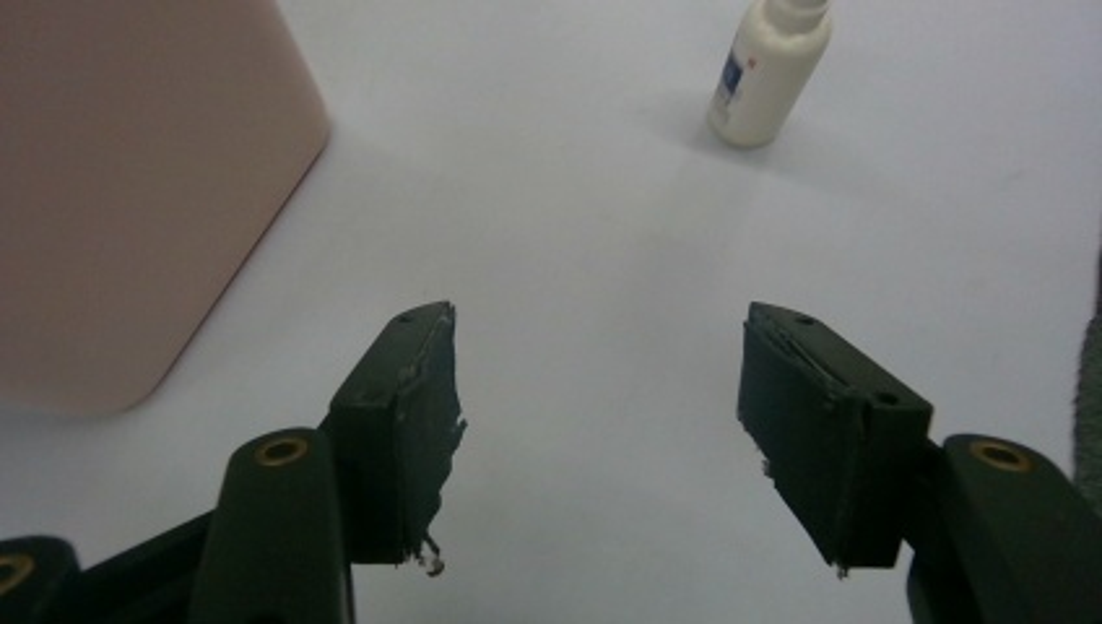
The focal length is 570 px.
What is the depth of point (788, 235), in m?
0.22
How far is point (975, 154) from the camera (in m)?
0.23
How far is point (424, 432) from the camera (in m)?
0.08
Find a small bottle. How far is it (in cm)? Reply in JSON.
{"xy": [783, 35], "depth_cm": 18.6}
